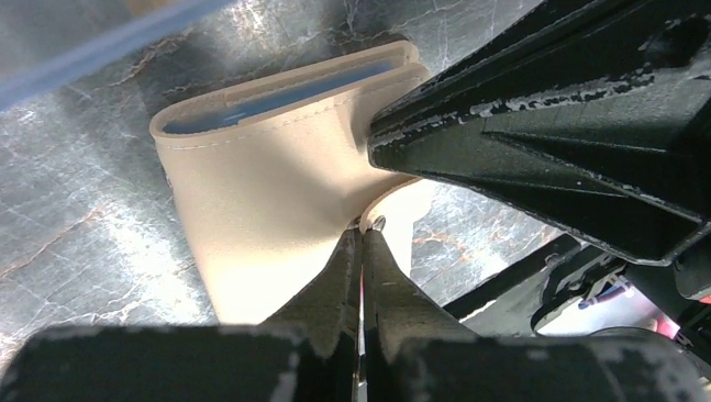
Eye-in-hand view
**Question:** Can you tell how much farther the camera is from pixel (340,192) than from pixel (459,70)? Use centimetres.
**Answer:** 2.9 cm.

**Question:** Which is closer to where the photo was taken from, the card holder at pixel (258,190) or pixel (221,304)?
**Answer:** The card holder at pixel (258,190).

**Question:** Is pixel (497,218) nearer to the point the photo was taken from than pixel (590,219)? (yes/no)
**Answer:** No.

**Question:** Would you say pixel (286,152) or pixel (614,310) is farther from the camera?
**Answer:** Pixel (614,310).

